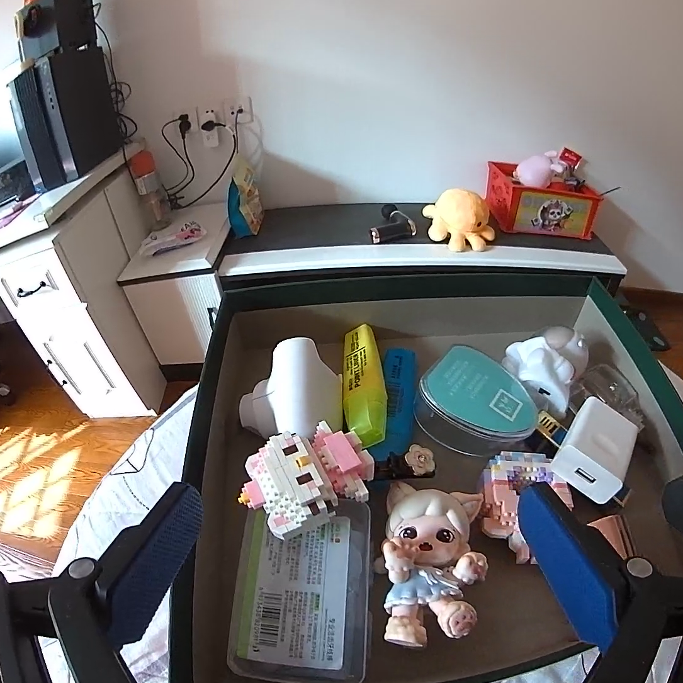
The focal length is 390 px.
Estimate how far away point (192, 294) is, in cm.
91.9
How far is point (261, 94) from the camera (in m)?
0.86
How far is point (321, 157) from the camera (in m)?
1.02
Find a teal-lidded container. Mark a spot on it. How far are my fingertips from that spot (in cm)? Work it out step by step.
Where the fingertips would meet: at (356, 475), depth ≈ 13.1 cm
Teal-lidded container: at (471, 406), depth ≈ 19.8 cm
Forward = object depth − fingertip depth = 19.8 − 13.1 = 6.7 cm
Right of the fingertips ≈ 6.1 cm
Down from the fingertips ≈ -1.8 cm
Straight-line distance = √(forward² + right² + down²) = √(6.7² + 6.1² + (-1.8)²) = 9.2 cm
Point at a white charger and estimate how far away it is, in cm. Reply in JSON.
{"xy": [590, 461], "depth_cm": 16.0}
